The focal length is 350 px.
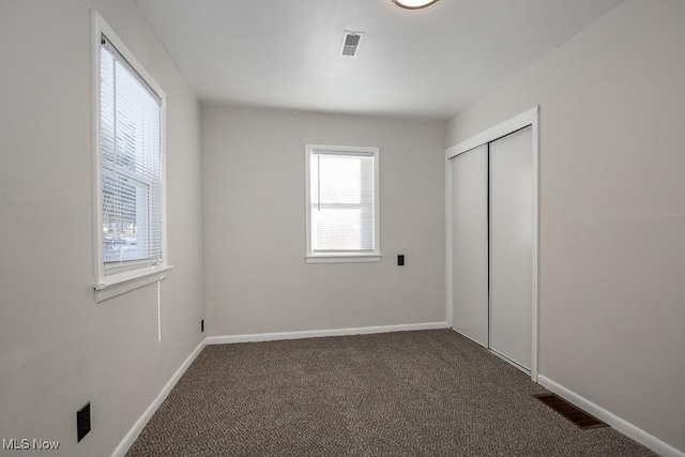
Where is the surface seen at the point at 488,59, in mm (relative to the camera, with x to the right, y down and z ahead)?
(1145, -1325, 2707)

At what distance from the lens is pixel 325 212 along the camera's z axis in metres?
4.01

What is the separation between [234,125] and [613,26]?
10.7 feet

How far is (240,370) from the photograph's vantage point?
2992 millimetres

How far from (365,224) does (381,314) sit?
3.55 feet

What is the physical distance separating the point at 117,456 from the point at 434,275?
339 cm

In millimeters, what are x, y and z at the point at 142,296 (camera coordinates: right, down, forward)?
(-1217, 418, 2105)

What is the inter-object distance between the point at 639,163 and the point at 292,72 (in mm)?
2495

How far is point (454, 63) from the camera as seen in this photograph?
2.78 m

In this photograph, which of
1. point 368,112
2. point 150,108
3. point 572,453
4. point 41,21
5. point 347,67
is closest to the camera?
point 41,21

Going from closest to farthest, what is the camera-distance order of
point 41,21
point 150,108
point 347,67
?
point 41,21, point 150,108, point 347,67

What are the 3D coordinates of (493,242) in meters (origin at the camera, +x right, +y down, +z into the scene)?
(1.50, 0.14, 3.42)

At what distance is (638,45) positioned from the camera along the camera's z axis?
1.96 meters

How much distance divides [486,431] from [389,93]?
288 centimetres

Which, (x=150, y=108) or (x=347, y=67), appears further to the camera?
(x=347, y=67)

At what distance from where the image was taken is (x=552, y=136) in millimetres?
2572

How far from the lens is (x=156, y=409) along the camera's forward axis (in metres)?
2.32

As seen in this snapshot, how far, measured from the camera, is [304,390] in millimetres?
2623

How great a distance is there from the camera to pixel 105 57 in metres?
1.69

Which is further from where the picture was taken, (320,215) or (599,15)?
(320,215)

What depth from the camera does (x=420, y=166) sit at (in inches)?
165

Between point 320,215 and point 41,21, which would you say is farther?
point 320,215

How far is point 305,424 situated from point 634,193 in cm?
239
